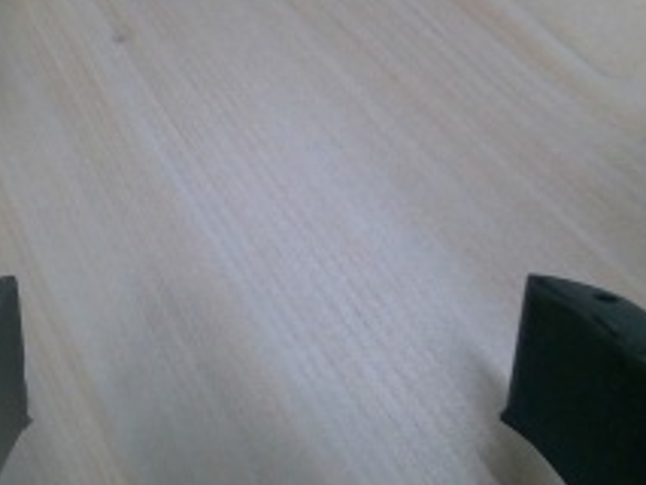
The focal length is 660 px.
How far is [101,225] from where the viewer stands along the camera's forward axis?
135 millimetres

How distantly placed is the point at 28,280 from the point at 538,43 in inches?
4.79

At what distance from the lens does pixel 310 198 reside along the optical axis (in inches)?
5.41

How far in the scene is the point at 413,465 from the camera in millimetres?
111

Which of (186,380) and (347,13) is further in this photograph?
(347,13)

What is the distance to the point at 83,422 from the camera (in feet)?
0.374

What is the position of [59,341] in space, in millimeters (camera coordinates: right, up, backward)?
(-52, -19, -122)

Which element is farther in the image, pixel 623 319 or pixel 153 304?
pixel 153 304

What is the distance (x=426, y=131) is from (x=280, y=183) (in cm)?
3.2

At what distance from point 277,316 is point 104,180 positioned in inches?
2.01

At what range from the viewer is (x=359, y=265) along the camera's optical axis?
13.0 centimetres

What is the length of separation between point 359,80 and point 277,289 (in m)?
0.055

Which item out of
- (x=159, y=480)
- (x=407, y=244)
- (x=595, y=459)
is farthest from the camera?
(x=407, y=244)

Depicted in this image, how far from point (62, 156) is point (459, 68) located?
0.299 ft

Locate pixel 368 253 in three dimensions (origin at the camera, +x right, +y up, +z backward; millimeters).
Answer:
(8, -2, -131)

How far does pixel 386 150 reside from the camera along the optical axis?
0.469ft

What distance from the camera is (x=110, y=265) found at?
0.130 meters

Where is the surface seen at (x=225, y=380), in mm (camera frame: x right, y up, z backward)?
(-18, -25, -118)

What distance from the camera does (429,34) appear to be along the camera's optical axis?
159mm

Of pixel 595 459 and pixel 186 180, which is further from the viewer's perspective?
pixel 186 180

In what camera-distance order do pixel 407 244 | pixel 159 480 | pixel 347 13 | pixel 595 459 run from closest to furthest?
pixel 595 459 → pixel 159 480 → pixel 407 244 → pixel 347 13

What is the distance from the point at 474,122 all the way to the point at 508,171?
0.044 ft

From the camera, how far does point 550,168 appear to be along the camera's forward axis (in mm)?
140
